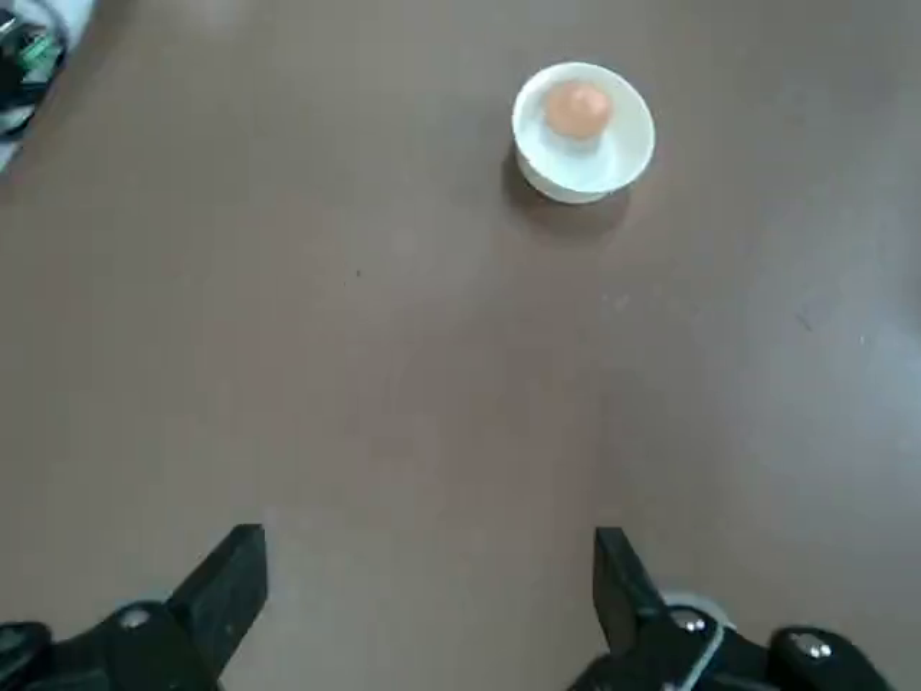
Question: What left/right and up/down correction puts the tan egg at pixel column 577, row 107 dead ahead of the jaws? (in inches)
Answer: 4 inches right and 9 inches up

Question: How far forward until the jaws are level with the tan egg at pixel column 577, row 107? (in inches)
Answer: 14 inches

